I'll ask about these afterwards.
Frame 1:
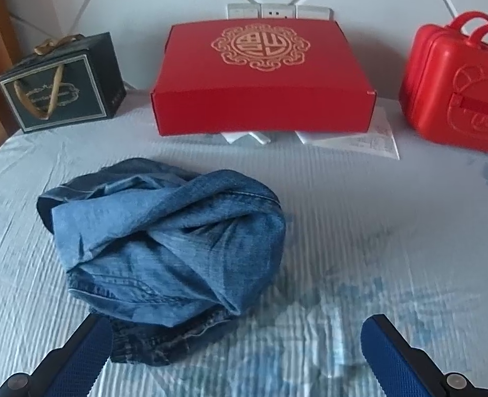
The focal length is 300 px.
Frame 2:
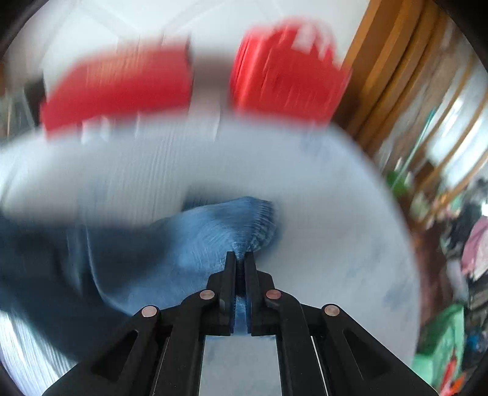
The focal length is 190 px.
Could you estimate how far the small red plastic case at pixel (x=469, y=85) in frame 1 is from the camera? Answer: approx. 40.0 cm
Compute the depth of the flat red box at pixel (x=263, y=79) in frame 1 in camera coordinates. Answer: approx. 43.5 cm
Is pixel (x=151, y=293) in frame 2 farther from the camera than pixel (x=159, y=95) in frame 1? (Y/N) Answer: N
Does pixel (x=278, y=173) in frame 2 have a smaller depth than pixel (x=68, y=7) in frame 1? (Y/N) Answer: Y
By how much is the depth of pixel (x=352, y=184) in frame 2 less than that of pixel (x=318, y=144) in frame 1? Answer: 8.3 cm
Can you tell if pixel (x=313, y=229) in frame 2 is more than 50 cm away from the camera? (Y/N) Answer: N
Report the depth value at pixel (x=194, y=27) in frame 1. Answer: approx. 54.0 cm
